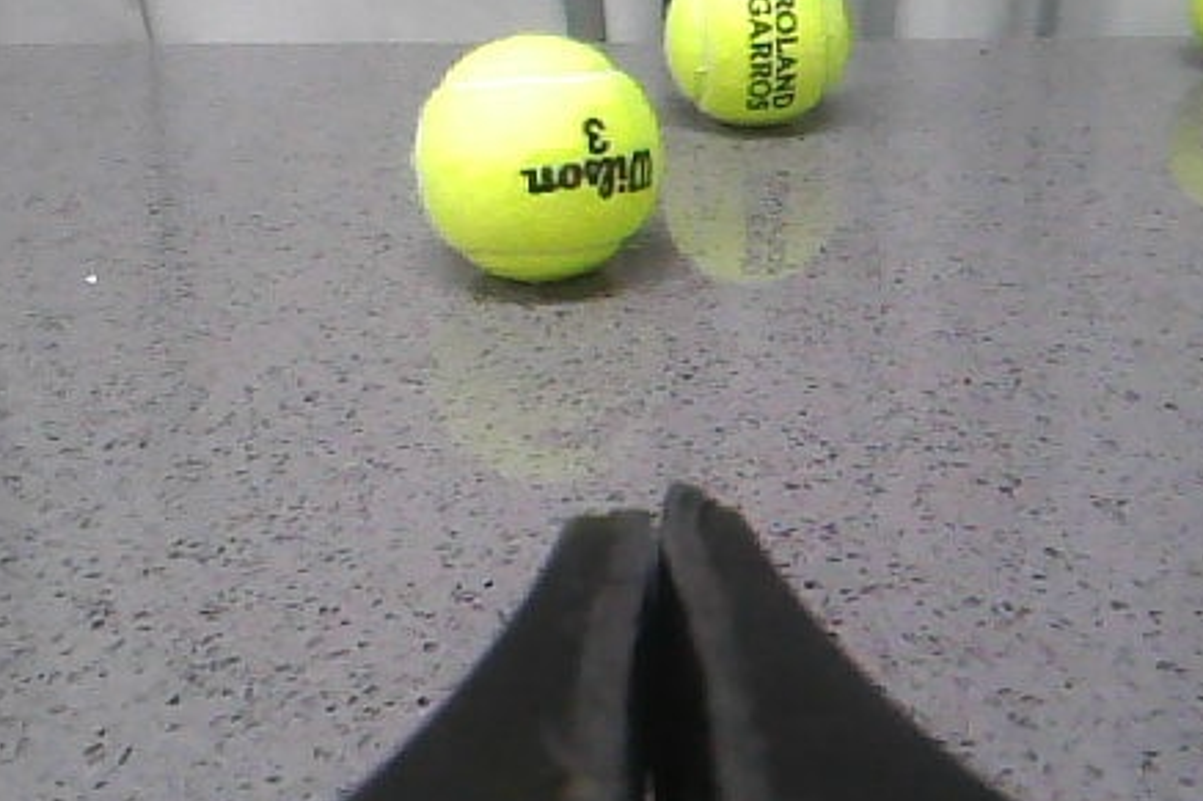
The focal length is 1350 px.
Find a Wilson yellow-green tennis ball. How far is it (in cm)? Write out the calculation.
Pixel: (535, 155)
Edges: (414, 156), (659, 156)
Span in pixels = 659 - 414 = 245 px
Actual span: about 6.6 cm
Depth = focal length * actual span / span in pixels = 1350 * 6.6 / 245 = 36.4 cm
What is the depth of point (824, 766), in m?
0.076
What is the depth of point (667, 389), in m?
0.325
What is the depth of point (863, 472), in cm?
29.1
